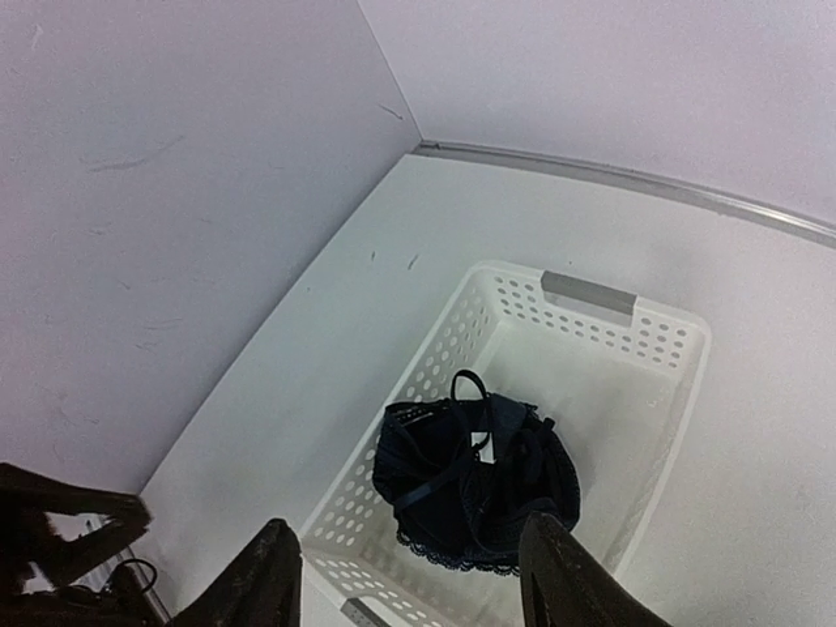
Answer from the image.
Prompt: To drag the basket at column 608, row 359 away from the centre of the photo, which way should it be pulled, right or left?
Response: right

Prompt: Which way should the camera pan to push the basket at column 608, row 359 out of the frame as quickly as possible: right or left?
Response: left

